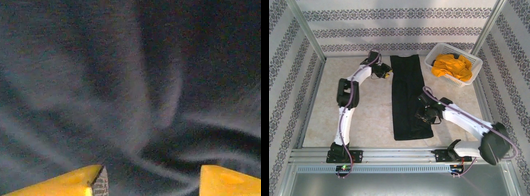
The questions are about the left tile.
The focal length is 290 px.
Question: Measured only along the gripper's pointing direction, how far away from the fingertips is the cloth near [138, 39]?
Answer: 1.5 in

Question: By how much, and which way, is the cloth near [138, 39] off to the side of the gripper?
Answer: left by 0.2 in

Question: How far vertically does the cloth near [138, 39] sit from the gripper's forward line, in the gripper's own frame?
Answer: up by 1.4 in

